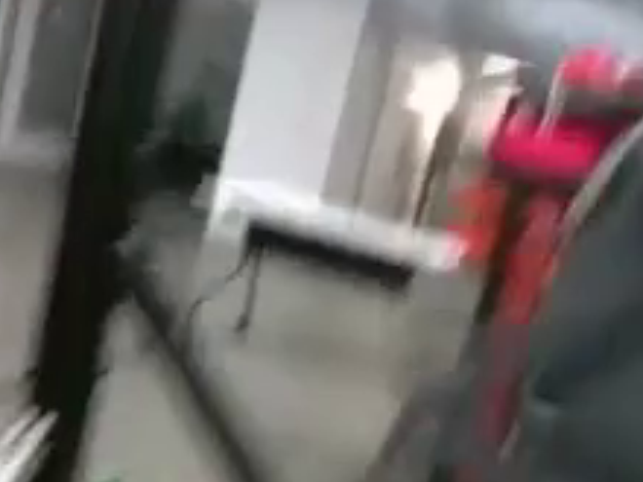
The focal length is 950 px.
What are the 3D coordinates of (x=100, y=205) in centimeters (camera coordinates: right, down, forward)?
(-13.0, -1.9, 61.7)

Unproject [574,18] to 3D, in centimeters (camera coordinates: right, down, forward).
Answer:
(118.4, -103.6, 437.6)

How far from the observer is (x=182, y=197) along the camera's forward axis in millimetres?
5238

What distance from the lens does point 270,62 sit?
5.031 m

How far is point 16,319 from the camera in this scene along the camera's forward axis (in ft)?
13.277

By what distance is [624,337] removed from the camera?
7.26 inches

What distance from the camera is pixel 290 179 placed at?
4980 mm

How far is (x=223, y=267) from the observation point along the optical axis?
509.5 centimetres

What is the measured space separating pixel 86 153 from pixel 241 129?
14.664 feet

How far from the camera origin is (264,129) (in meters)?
5.049

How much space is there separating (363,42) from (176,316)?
4347mm

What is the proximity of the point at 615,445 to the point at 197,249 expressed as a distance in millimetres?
5034

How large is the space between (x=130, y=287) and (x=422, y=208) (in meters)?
4.153

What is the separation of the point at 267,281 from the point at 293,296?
154 millimetres

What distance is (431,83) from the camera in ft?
15.391

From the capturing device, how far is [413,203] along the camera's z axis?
4739 millimetres

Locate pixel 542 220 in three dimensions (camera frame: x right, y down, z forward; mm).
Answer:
(627, -60, 2632)
